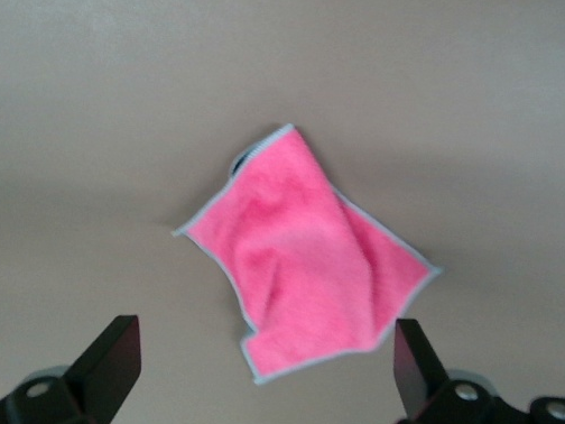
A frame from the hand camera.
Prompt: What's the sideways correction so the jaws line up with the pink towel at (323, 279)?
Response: Right: 3.6 centimetres

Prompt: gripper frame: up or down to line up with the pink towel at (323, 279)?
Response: Down

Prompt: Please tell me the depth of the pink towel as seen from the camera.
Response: Around 41.8 centimetres

